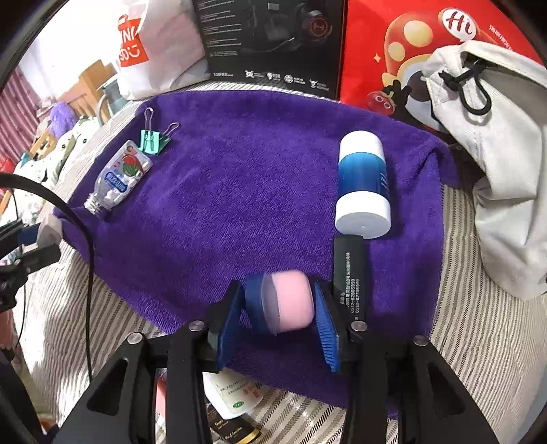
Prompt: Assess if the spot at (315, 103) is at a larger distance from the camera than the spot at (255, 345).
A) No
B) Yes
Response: B

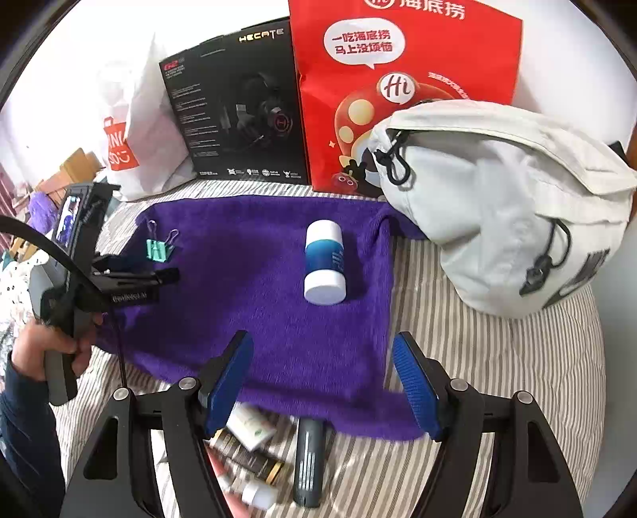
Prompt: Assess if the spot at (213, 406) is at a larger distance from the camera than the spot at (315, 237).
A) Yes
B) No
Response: B

